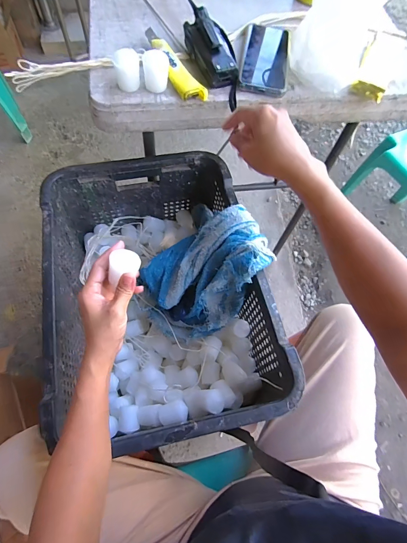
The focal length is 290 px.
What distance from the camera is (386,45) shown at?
56.8 centimetres

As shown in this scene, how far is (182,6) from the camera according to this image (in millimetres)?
600

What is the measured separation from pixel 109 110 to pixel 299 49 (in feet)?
1.087

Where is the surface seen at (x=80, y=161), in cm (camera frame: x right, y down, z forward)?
(-59.0, -51.6, 139.8)

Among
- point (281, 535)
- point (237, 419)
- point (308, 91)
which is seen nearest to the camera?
point (281, 535)

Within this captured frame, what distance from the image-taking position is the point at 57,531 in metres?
0.271

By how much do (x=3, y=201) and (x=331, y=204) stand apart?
1383 millimetres

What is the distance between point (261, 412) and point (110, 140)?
4.657 ft

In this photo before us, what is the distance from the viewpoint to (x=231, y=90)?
19.40 inches

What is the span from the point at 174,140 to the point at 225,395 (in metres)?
1.337

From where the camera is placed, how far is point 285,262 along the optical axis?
1210 mm

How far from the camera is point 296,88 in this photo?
1.684 feet

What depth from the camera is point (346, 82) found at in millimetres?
504

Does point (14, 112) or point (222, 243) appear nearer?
point (222, 243)

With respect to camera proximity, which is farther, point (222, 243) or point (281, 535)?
point (222, 243)

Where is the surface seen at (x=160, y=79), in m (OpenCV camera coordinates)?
(-0.069, -0.298, 0.474)

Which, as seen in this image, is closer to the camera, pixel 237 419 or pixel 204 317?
pixel 237 419

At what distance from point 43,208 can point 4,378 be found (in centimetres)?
41.1

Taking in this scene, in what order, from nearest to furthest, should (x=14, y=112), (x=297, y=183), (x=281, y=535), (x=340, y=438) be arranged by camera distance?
1. (x=281, y=535)
2. (x=297, y=183)
3. (x=340, y=438)
4. (x=14, y=112)

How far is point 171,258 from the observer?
2.043 ft

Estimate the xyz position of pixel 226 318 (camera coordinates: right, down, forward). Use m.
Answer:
(0.044, 0.095, 0.564)

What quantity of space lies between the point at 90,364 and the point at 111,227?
43.2 centimetres

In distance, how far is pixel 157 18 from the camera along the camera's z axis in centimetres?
57.1
